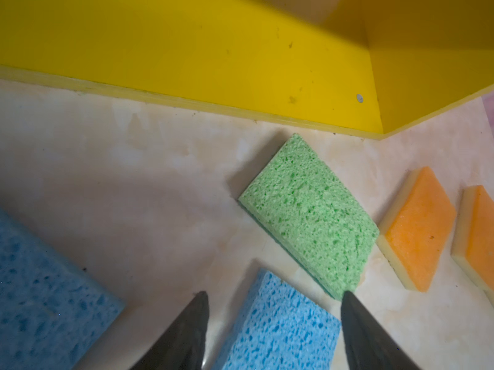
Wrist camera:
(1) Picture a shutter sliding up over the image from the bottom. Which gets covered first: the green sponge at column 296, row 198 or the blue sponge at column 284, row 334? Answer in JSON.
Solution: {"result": "the blue sponge"}
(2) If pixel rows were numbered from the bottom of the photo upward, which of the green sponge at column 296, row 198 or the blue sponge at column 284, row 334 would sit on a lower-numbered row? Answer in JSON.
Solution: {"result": "the blue sponge"}
